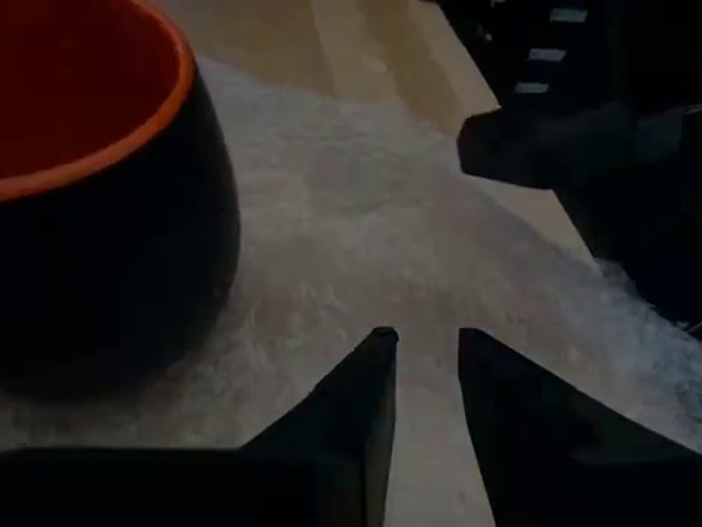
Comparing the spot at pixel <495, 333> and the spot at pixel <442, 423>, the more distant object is the spot at pixel <495, 333>.
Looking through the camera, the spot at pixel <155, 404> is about 17.5 cm away.
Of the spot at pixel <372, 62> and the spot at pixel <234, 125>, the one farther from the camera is the spot at pixel <372, 62>.
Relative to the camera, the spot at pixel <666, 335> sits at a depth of 22.1 cm.
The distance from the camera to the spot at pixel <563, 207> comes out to 27.7 cm.
